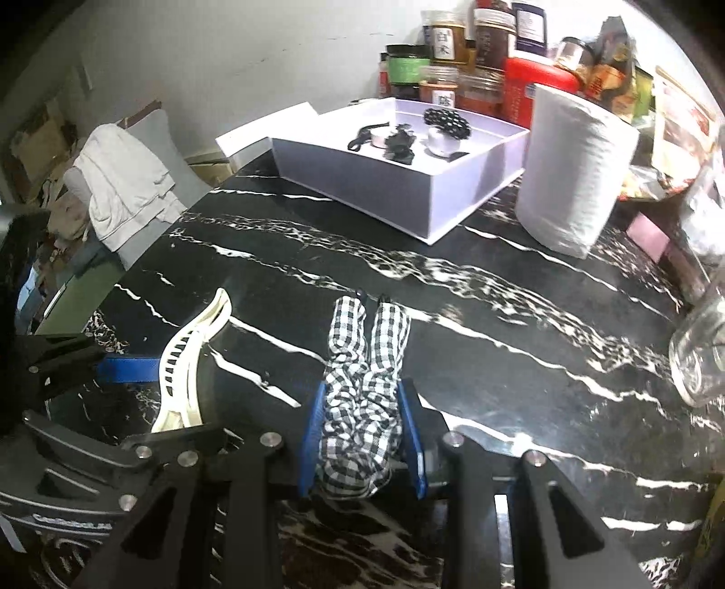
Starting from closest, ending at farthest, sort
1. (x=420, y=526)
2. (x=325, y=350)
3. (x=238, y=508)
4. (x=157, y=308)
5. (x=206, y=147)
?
(x=238, y=508)
(x=420, y=526)
(x=325, y=350)
(x=157, y=308)
(x=206, y=147)

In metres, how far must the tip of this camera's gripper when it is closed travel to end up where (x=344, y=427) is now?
0.032

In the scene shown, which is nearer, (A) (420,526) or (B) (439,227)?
(A) (420,526)

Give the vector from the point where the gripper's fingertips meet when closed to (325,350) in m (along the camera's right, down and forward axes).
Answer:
(-0.021, -0.015, 0.034)

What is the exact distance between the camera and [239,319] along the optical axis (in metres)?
0.185

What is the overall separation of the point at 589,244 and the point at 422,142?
26.9 centimetres

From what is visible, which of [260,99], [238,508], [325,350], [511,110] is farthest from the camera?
[260,99]

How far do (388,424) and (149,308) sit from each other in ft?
0.780

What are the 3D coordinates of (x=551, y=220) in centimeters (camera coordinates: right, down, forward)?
(15.3, -7.4, 17.4)

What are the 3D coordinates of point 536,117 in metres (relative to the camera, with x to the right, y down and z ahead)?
(0.133, -0.147, 0.137)

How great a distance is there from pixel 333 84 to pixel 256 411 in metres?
0.685

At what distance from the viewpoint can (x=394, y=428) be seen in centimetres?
10.1

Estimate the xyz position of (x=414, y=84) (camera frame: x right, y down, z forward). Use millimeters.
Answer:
(89, -366, 328)

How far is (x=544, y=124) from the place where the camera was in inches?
5.20

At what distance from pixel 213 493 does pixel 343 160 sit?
9.38 inches

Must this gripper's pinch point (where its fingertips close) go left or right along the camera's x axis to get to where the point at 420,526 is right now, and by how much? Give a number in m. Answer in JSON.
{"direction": "right", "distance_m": 0.027}

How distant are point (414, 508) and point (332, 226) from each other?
21.6 cm

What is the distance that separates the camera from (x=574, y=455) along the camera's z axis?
0.103m

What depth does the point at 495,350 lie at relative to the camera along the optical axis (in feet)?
0.490

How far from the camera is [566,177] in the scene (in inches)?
5.55

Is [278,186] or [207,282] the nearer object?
[207,282]

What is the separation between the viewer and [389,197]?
0.203 m

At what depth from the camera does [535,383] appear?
0.436 ft

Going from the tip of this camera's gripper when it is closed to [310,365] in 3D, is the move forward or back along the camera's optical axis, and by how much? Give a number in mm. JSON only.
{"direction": "forward", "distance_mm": 29}

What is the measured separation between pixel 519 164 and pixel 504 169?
5.7cm

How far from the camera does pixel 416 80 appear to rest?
0.320 metres

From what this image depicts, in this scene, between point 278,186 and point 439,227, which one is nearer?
point 439,227
